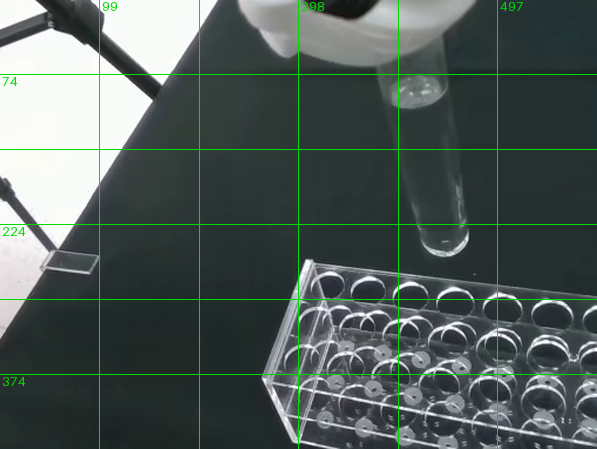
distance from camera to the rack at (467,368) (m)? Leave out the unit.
0.434

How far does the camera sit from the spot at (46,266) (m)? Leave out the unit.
0.570

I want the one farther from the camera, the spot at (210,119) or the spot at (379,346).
spot at (210,119)

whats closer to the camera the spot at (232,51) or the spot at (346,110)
spot at (346,110)

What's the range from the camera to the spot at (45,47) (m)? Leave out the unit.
2.174

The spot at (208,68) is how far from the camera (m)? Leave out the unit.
0.712

